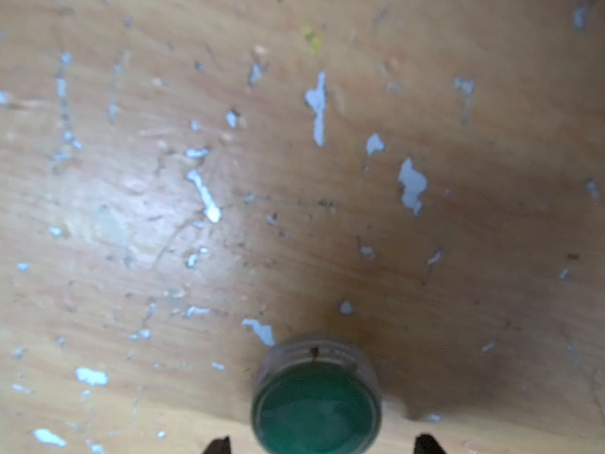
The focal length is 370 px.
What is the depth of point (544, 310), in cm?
8.9
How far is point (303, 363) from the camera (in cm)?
8.6
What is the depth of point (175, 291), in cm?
8.8
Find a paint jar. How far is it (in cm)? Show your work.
Pixel: (318, 402)
Endpoints: (252, 401), (380, 401)
Apparent size = 380 - 252 = 128 px
Real size ≈ 3.1 cm
Depth = focal length * real size / apparent size = 370 * 3.1 / 128 = 9.0 cm
